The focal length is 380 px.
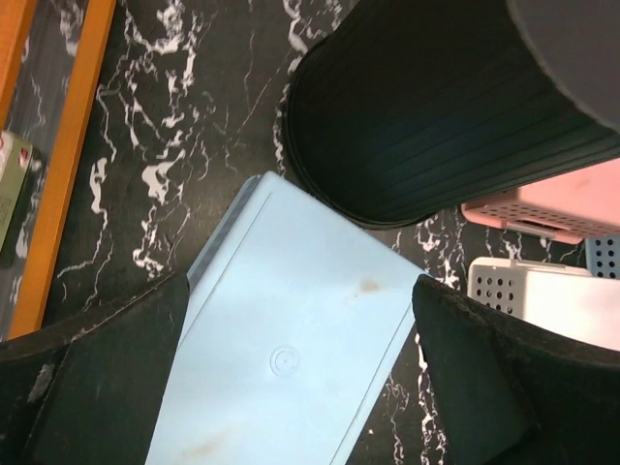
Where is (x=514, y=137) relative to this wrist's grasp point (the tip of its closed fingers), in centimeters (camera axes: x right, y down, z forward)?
(11.9, -7.3, 5.8)

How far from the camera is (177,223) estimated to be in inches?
14.86

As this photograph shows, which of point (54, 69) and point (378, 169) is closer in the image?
point (378, 169)

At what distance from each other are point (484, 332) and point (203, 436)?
27.6 centimetres

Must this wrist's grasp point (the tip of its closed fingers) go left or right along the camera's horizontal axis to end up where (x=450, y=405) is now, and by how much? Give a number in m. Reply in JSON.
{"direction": "right", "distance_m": 0.045}

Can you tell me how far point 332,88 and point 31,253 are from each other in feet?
0.955

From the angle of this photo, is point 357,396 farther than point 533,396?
Yes

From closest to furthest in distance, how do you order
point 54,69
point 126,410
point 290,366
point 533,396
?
point 533,396 < point 126,410 < point 290,366 < point 54,69

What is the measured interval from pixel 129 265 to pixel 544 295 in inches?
16.89

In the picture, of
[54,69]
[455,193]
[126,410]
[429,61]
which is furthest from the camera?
[54,69]

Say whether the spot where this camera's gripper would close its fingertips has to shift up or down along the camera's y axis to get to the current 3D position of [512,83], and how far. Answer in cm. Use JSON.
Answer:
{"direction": "up", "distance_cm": 9.3}

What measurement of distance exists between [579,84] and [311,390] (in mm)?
279

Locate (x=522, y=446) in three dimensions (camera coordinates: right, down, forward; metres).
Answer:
(0.044, 0.042, 0.074)

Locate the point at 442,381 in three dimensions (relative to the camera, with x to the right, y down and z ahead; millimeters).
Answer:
(43, 45, 117)

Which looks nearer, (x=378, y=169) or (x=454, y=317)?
(x=454, y=317)

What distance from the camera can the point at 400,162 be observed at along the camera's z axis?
0.284 m

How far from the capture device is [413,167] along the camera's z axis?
0.280 meters

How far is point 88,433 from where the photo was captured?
83mm

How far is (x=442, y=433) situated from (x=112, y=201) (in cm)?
45.1

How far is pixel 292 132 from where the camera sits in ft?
1.315

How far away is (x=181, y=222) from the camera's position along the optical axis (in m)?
0.379

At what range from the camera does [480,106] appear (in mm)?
203

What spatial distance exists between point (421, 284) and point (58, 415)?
11.4 centimetres

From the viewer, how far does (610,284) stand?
1.403ft

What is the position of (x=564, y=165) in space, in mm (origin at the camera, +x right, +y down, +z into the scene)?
(153, -41, 219)

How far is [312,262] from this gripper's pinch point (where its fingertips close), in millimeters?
179

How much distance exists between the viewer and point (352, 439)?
0.332 m
